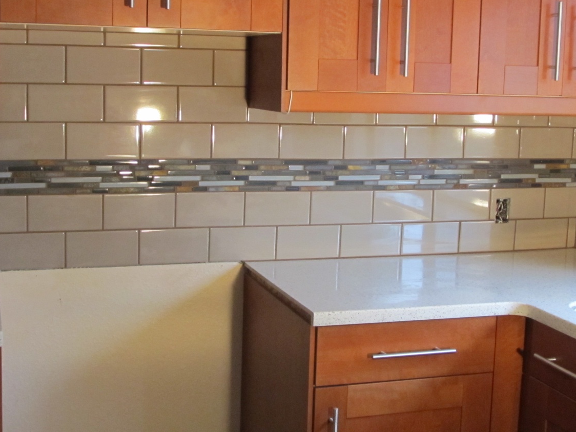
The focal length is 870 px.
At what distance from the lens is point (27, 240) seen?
2.49m

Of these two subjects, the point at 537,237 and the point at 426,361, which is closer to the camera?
the point at 426,361

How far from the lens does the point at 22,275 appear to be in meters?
2.49

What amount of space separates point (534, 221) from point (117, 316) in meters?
1.42

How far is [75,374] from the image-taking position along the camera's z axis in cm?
258

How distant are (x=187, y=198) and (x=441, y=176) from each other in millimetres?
841

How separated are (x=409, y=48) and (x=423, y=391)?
93 centimetres

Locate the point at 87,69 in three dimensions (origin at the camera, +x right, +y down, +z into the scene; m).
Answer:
(-0.57, -0.42, 2.48)

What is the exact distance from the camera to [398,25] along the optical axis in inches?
94.1

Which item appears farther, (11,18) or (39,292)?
(39,292)

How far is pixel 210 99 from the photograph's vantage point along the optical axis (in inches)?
102

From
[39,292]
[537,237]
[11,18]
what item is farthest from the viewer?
[537,237]

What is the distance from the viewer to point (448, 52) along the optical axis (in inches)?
96.6

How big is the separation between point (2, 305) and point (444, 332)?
1236 millimetres

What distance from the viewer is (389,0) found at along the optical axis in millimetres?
2372

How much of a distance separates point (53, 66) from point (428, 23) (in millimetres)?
1062

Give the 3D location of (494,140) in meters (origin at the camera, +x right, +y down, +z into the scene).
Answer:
(0.68, -0.25, 2.89)

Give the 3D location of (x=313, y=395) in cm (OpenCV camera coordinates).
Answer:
(6, 44, 218)

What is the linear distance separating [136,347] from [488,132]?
1322 millimetres

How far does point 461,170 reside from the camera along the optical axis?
287cm

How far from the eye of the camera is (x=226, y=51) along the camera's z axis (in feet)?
8.48

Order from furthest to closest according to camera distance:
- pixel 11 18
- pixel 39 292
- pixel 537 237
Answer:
1. pixel 537 237
2. pixel 39 292
3. pixel 11 18
